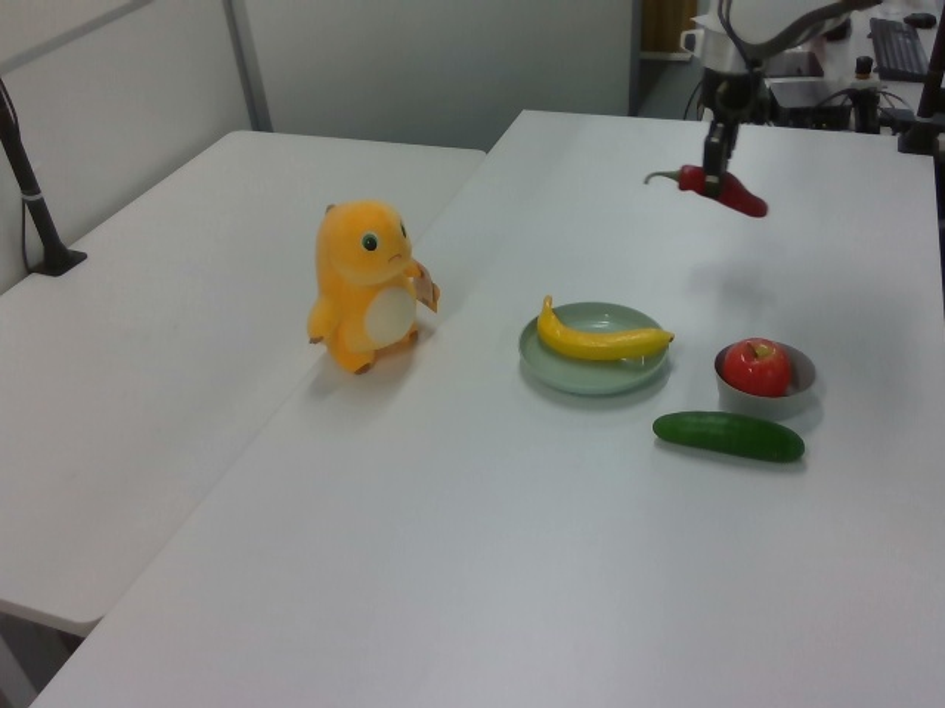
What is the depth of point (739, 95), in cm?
117.3
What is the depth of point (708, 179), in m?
1.252
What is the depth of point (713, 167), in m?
1.226
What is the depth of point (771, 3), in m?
0.985
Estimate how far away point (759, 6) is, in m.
0.993
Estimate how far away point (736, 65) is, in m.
1.145
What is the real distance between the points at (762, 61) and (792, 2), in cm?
17.8
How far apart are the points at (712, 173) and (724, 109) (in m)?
0.086
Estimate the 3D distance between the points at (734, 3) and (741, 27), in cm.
2.8
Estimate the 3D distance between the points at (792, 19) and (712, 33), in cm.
17.0
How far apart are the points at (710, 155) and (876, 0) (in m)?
0.308
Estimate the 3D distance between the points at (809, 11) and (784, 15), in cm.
2.6
